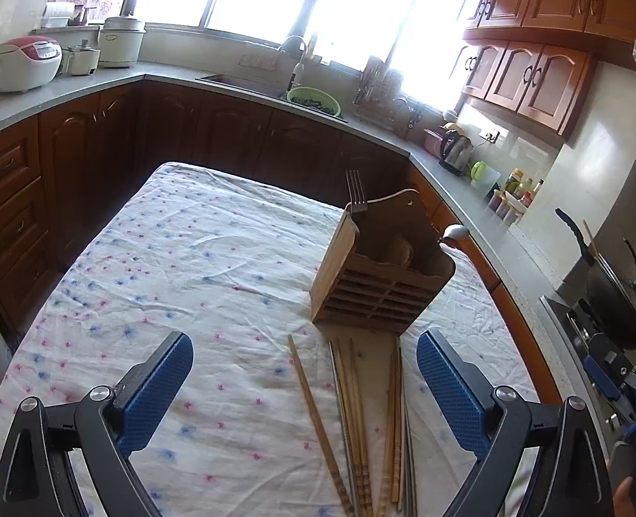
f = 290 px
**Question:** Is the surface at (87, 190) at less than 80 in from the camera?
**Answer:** Yes.

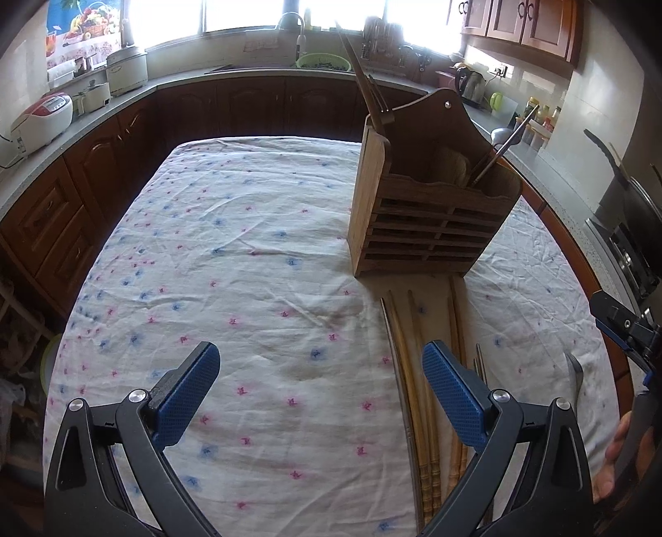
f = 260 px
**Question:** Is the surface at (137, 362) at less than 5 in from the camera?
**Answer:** No.

